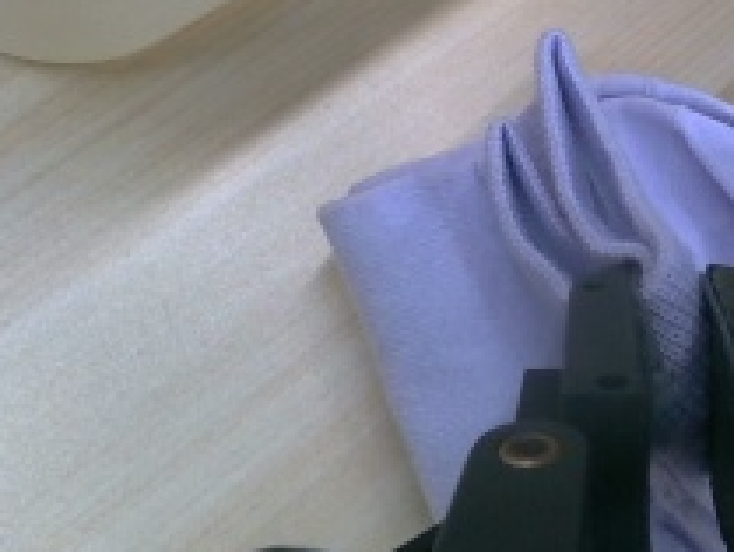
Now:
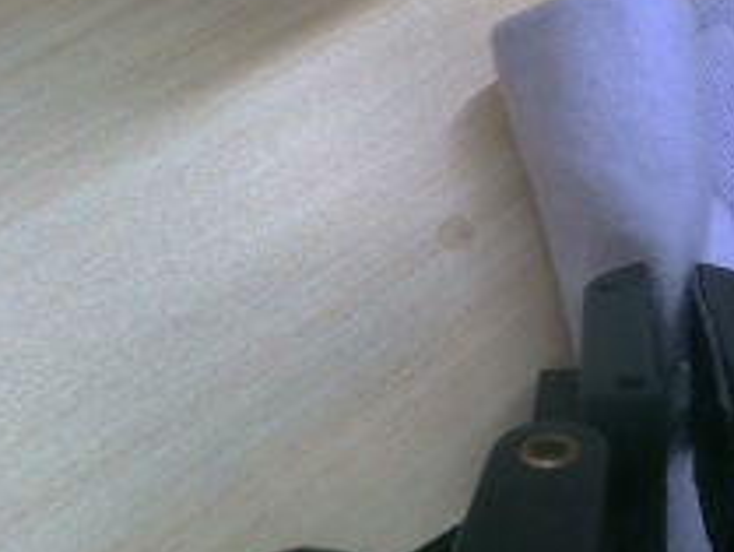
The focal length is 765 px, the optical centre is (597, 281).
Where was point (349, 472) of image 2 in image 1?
[308, 507]
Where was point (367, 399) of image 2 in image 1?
[320, 444]
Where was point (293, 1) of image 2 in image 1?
[237, 114]
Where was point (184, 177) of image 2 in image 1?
[154, 271]
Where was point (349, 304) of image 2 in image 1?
[300, 365]
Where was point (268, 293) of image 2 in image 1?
[231, 362]
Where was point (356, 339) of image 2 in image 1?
[308, 395]
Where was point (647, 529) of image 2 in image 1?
on the gripper
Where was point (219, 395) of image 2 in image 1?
[194, 451]
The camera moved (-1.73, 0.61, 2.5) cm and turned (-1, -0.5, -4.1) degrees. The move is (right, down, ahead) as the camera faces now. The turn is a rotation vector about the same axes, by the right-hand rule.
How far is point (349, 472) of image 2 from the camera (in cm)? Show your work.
In image 1: (308, 507)
Lens distortion: small
Corrected for the turn = (308, 507) rotated by (1, 0.5, 4.1) degrees = (302, 471)
Shift in x = 302 - 349 = -47 px
Pixels from centre = 302 - 597 = -295 px
Depth = (focal length * move right - pixels from centre * move ahead) / shift = (765 * (-1.73) - (-295) * 2.5) / (-47) = (-1323.45 - (-737.5)) / (-47) = -585.95 / (-47) = 12.5 cm
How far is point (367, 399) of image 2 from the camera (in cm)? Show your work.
In image 1: (320, 444)
Lens distortion: small
Corrected for the turn = (320, 444) rotated by (1, 0.5, 4.1) degrees = (318, 410)
Shift in x = 318 - 367 = -49 px
Pixels from centre = 318 - 597 = -279 px
Depth = (focal length * move right - pixels from centre * move ahead) / shift = (765 * (-1.73) - (-279) * 2.5) / (-49) = (-1323.45 - (-697.5)) / (-49) = -625.95 / (-49) = 12.8 cm
